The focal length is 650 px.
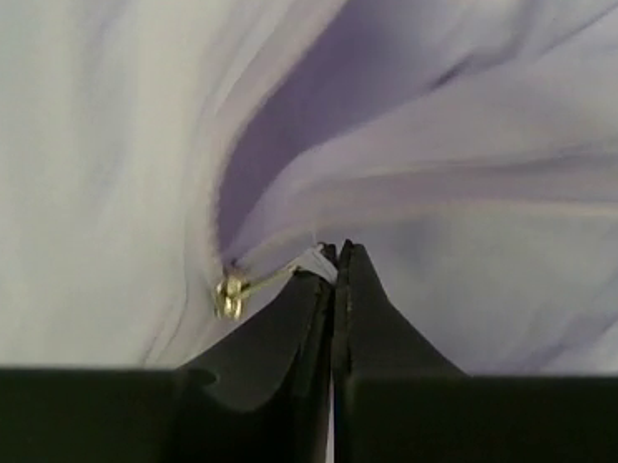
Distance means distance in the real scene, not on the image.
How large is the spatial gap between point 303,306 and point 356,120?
5.64 inches

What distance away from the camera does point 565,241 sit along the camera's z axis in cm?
23.6

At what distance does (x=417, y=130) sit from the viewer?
0.23 m

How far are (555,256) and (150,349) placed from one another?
17.8 cm

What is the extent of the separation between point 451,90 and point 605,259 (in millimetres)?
85

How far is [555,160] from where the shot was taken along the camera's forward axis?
220 millimetres

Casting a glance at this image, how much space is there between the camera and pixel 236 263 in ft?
0.90

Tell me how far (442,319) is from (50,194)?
0.17 m

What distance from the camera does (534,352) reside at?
0.25 m

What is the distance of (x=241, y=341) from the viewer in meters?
0.09

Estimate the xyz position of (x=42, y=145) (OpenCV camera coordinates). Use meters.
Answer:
(-0.105, -0.035, 0.266)

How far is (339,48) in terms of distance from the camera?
0.22 m

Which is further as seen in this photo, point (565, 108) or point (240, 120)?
point (240, 120)

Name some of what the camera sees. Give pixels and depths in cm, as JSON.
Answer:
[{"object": "small metal slider", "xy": [230, 297], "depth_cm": 28.3}, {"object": "jacket", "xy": [583, 113], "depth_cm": 20.5}]

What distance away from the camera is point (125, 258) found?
10.97 inches

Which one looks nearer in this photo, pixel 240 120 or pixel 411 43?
pixel 411 43

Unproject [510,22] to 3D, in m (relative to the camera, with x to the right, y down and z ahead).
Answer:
(0.066, -0.068, 0.204)

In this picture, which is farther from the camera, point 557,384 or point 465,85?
point 465,85
